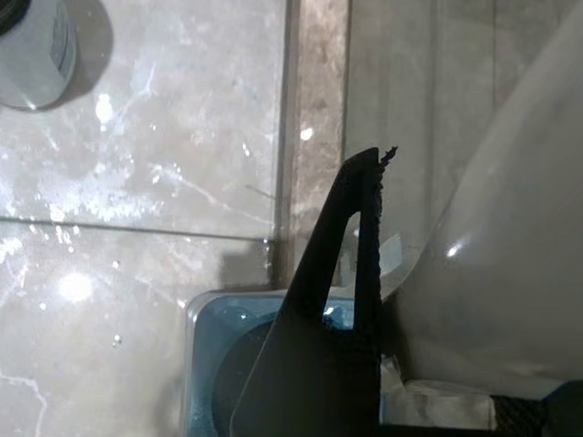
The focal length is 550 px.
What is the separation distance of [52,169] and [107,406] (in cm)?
19.1

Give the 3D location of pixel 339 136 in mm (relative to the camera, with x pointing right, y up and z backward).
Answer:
(43, 72, -471)

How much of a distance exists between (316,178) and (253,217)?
71 millimetres

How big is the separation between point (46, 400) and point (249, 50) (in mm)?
332

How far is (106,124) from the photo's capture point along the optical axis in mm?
480

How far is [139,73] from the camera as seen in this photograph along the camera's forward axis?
49.3cm

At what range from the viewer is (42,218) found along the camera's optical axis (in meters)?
0.460

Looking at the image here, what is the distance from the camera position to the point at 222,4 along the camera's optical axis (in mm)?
517

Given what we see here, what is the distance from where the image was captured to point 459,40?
1.754 ft

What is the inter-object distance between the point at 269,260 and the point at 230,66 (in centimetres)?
18.2

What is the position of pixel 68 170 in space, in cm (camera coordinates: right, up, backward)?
(-17.6, 3.9, -46.9)

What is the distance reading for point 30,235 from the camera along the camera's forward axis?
17.98 inches

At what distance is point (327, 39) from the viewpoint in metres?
0.478

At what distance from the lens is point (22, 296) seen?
44.8 centimetres

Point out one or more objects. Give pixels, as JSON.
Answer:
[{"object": "black band", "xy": [7, 11]}, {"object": "handle", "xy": [446, 408]}, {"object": "holder", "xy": [212, 365]}]
